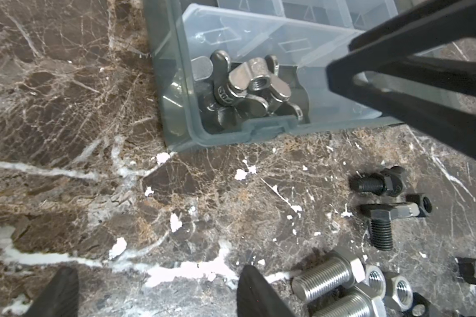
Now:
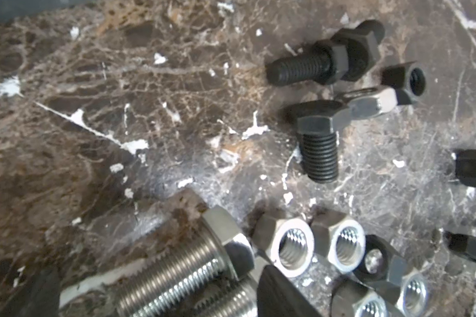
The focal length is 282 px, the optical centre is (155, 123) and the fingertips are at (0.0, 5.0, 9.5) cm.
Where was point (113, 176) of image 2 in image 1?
[288, 221]
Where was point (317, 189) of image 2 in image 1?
[379, 257]
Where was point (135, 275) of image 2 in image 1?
[303, 274]
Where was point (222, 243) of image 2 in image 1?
[348, 262]
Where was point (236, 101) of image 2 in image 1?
[337, 196]
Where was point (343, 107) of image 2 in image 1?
[394, 208]
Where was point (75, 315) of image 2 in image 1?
[273, 291]
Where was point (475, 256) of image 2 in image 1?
out of view
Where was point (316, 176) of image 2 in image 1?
[380, 246]
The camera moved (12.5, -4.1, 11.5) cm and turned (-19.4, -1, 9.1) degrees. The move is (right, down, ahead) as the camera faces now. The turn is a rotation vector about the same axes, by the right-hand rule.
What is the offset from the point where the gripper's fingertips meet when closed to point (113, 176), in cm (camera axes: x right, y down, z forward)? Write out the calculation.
Same point in image 1: (288, 221)
Lens distortion: small
With the camera's turn undone = (288, 221) rotated by (19.4, 1, -9.1) degrees = (294, 101)
Shift in x = 294 - 113 = 181 px
Pixels from centre = 294 - 155 = 139 px
Depth = (focal length · move right - pixels from centre · move ahead) / shift = (282 · 12.5 - 139 · 11.5) / 181 = (3525 - 1598.5) / 181 = 1926.5 / 181 = 10.6 cm
Right of the camera = (x - centre x) · depth / focal length = (113 - 155) · 10.6 / 282 = -1.6 cm
Down from the camera = (y - centre y) · depth / focal length = (176 - 123) · 10.6 / 282 = 2.0 cm
Offset = (right, down, depth) - fingertips = (-1.6, 2.0, 10.6) - (0.0, 5.0, 9.5) = (-1.6, -3.0, 1.1) cm
Between the fingers? no
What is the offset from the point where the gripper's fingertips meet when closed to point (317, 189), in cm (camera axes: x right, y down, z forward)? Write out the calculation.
Same point in image 1: (379, 257)
Lens distortion: small, but non-square pixels can throw off triangulation
Estimated depth ≈ 14.3 cm
Right of the camera ≈ 8.3 cm
Down from the camera ≈ 3.2 cm
Offset = (right, down, depth) - fingertips = (8.3, 3.2, 14.3) - (0.0, 5.0, 9.5) = (8.3, -1.8, 4.8) cm
Between the fingers? no
